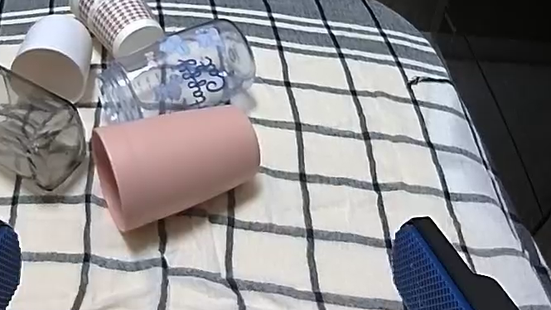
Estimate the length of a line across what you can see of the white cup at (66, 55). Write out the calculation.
True size ≈ 6.6 cm
Edge pixels: (25, 34), (90, 68)
Size in pixels = √((90 - 25)² + (68 - 34)²) = 73 px
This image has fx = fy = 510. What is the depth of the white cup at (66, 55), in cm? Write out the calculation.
Depth = focal length × true size / size in pixels = 510 × 6.6 / 73 = 46.1 cm
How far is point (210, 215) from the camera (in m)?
0.369
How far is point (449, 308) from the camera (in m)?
0.081
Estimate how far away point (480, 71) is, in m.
0.925
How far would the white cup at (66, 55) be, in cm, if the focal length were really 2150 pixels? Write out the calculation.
Depth = focal length × true size / size in pixels = 2150 × 6.6 / 73 = 194.4 cm
